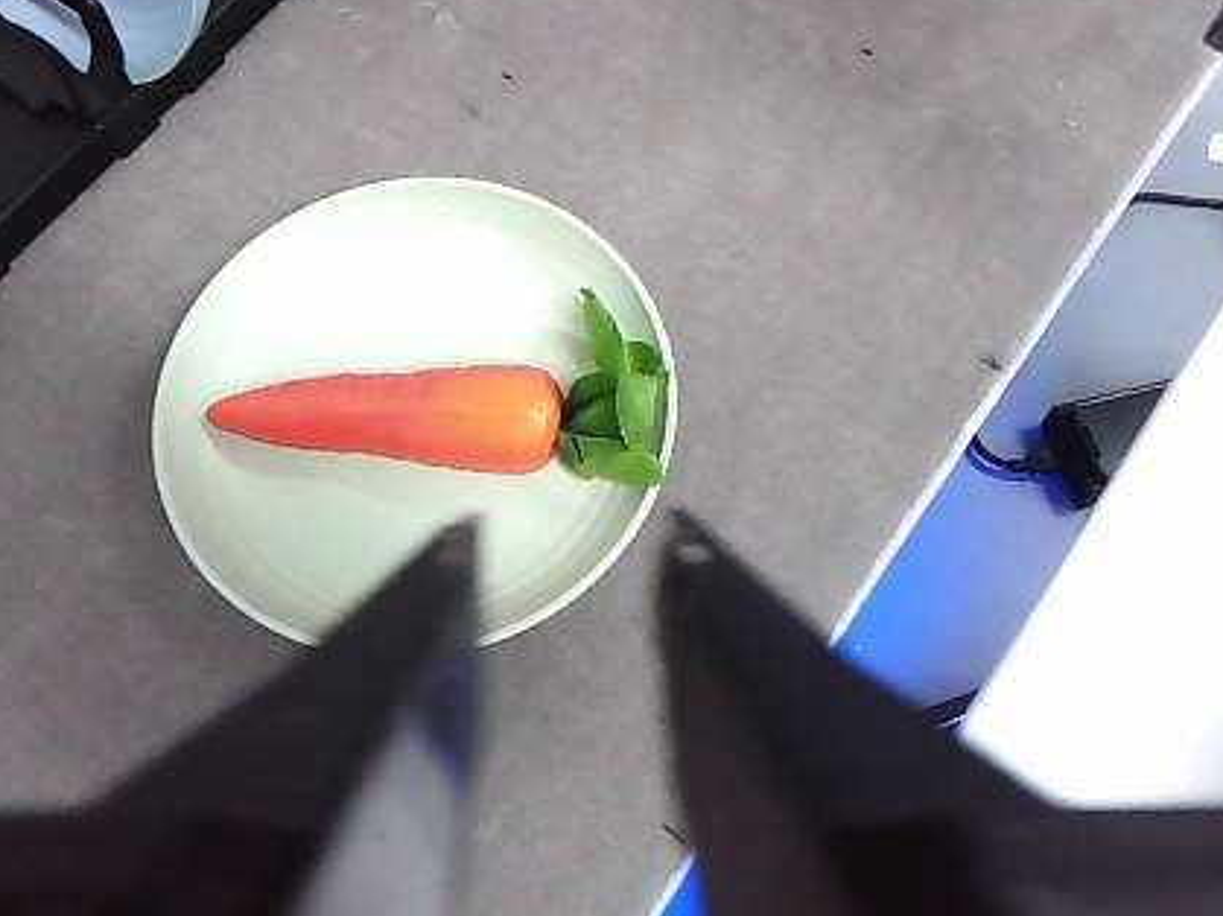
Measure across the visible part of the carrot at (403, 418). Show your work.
True size ≈ 14.0 cm
Endpoints: (208, 418), (558, 418)
Apparent size = 558 - 208 = 350 px
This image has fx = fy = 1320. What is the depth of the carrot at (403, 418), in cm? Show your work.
Distance = focal length · true size / apparent size = 1320 · 14.0 / 350 = 52.8 cm
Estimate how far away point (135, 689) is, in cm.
49.0
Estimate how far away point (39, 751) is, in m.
0.481
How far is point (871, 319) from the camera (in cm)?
54.9
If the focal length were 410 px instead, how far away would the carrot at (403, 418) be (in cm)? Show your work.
Distance = focal length · true size / apparent size = 410 · 14.0 / 350 = 16.4 cm
